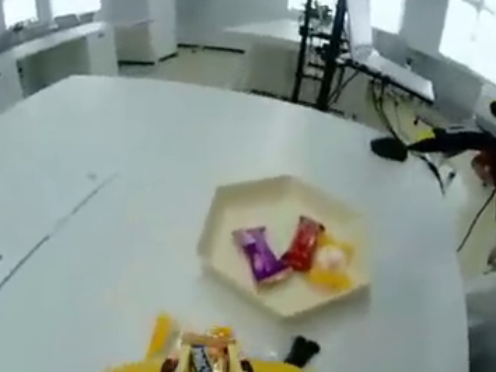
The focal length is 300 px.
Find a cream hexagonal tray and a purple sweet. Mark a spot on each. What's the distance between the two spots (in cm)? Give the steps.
Cream hexagonal tray: pixel (272, 202), depth ≈ 40.8 cm
Purple sweet: pixel (269, 269), depth ≈ 31.0 cm
Gap in the image plane ≈ 8.6 cm
Depth gap = 40.8 - 31.0 = 9.8 cm
Distance = √(gap in the image plane² + depth gap²) = √(8.6² + 9.8²) = 13.0 cm
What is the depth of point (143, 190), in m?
0.433
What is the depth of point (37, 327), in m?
0.272
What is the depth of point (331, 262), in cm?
31.4
